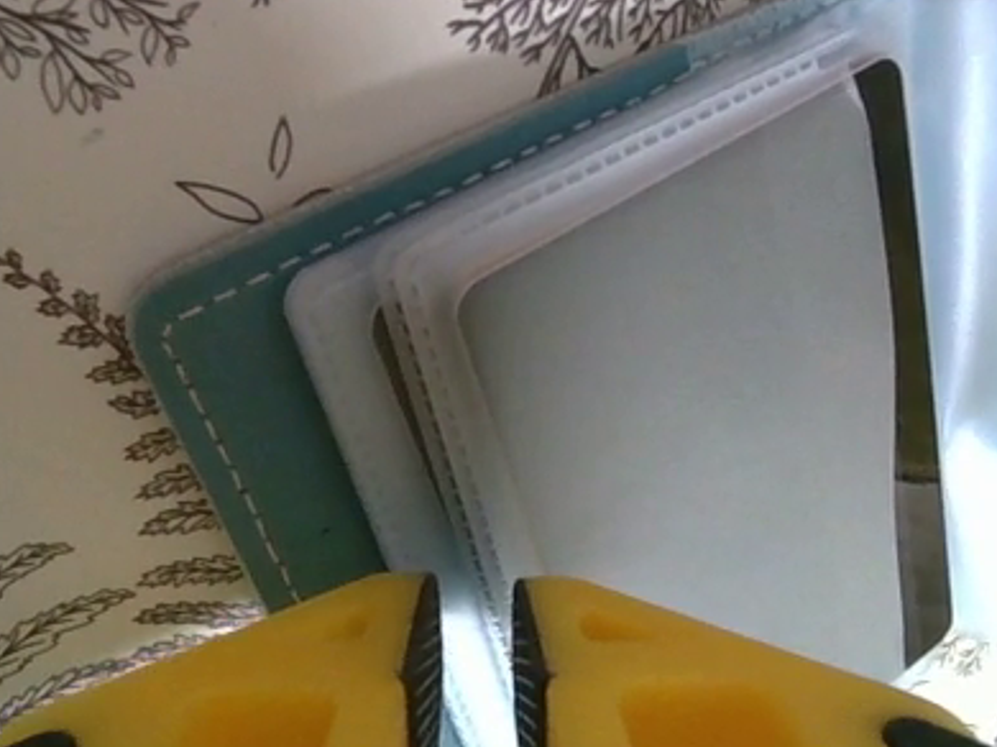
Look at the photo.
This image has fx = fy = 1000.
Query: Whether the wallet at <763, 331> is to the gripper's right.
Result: Yes.
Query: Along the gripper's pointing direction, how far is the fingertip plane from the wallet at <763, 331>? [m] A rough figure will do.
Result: Around 0.02 meters.
